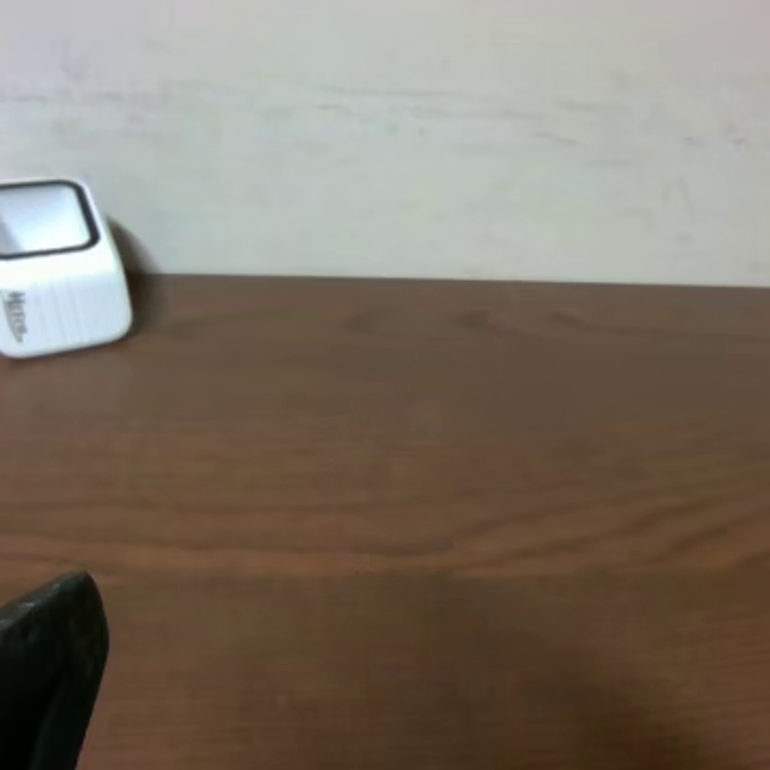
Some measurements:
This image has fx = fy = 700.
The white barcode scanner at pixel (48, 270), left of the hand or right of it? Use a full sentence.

The white barcode scanner at pixel (48, 270) lies to the gripper's left.

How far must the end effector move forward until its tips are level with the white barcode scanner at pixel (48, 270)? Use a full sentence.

Looking down the gripper's axis, the fingertips are behind the white barcode scanner at pixel (48, 270) by 35.8 centimetres.

